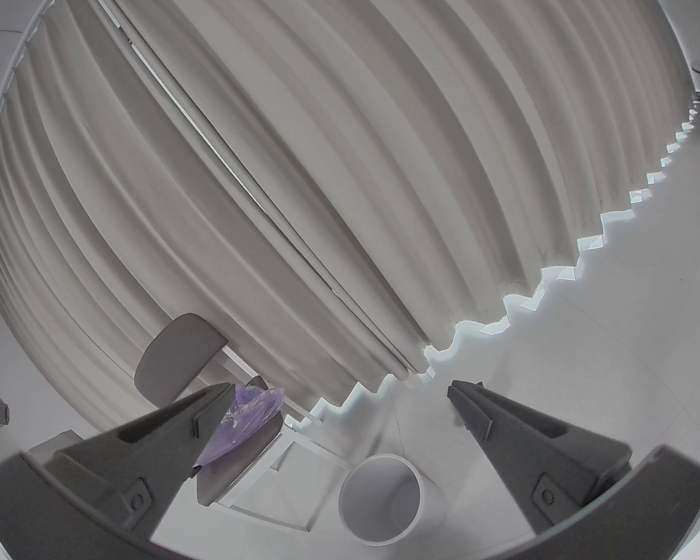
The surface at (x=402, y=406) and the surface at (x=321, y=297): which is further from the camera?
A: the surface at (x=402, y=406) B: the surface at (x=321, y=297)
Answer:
A
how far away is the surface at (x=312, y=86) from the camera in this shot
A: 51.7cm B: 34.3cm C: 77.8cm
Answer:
A
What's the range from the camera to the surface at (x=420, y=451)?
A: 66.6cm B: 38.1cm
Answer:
A
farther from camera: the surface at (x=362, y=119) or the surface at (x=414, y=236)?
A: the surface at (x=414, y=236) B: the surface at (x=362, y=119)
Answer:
A
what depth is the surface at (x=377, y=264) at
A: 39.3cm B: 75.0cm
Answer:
B
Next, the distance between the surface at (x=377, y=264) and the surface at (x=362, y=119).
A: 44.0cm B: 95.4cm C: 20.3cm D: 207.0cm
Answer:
A
